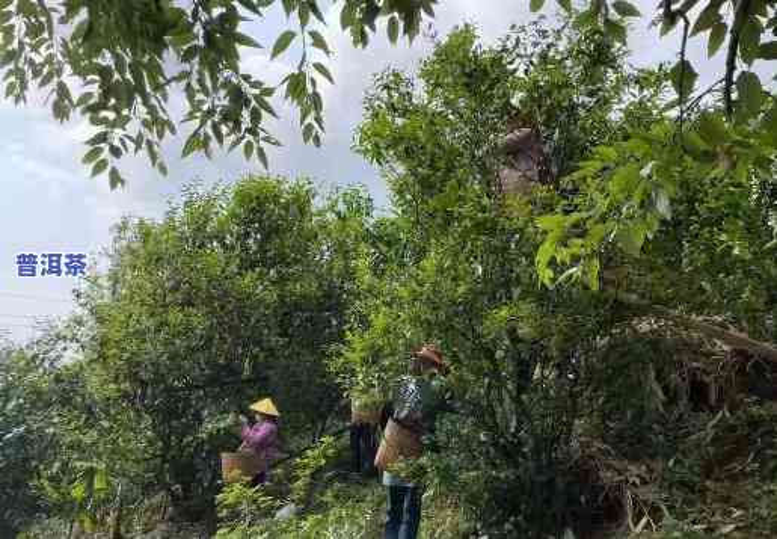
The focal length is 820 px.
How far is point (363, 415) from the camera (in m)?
6.574
